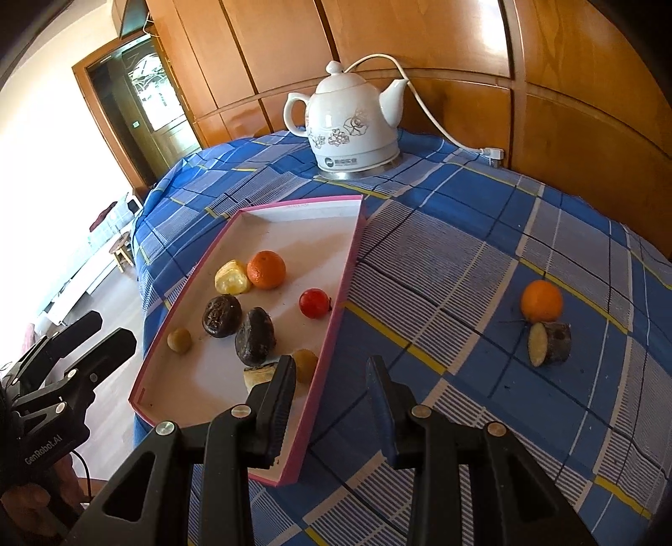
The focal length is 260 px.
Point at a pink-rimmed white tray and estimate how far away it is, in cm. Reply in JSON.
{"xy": [348, 269], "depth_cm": 23.2}
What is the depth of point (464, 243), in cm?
24.9
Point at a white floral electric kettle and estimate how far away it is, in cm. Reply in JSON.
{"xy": [350, 122], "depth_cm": 31.2}
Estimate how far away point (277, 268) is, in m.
0.25
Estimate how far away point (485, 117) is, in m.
0.31
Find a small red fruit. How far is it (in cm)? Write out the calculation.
Pixel: (314, 303)
Edge pixels: (303, 315), (325, 293)
Size in the image = sqrt((325 - 303)^2 + (315 - 293)^2) = 31 px
True size: about 2.7 cm
Distance = focal length * true size / size in the image = 260 * 2.7 / 31 = 22.6 cm
